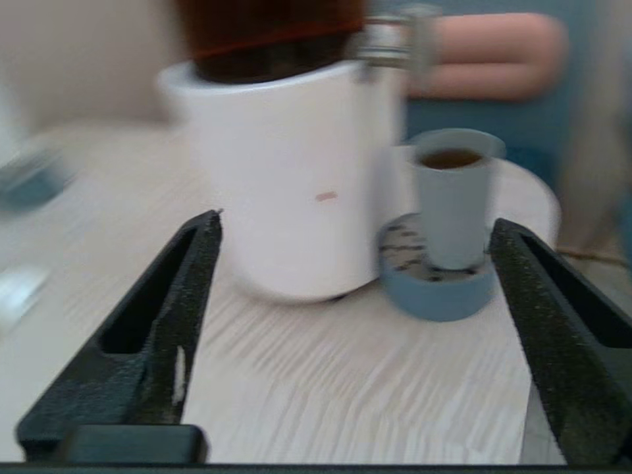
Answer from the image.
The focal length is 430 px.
Depth-wise, of the grey-blue cup near (x=452, y=198) and the spot at (x=586, y=196), the nearer is the grey-blue cup near (x=452, y=198).
Depth-wise, of the spot at (x=24, y=205) and the spot at (x=259, y=243), the nearer is the spot at (x=259, y=243).
Depth-wise, of the spot at (x=361, y=115) and the spot at (x=511, y=116), the nearer is the spot at (x=361, y=115).
Depth-wise, of the spot at (x=221, y=444) and the spot at (x=542, y=169), the nearer is the spot at (x=221, y=444).
Measured point to point, the grey-blue cup near (x=452, y=198) and the spot at (x=259, y=243) are 204 mm apart.
